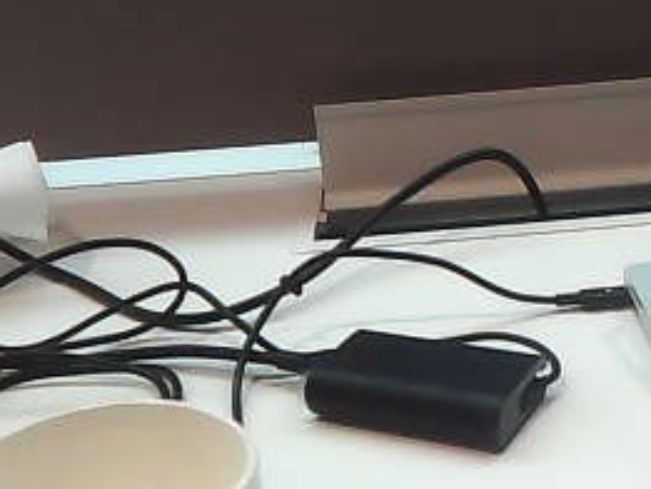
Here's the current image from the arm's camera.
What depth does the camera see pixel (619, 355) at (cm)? 49.6cm.
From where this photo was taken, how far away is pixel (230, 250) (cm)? 67.6cm.
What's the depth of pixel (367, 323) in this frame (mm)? 560mm.
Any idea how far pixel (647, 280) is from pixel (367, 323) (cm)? 13.8cm.
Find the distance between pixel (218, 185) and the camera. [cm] 79.1cm.
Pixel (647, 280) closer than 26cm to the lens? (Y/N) N.
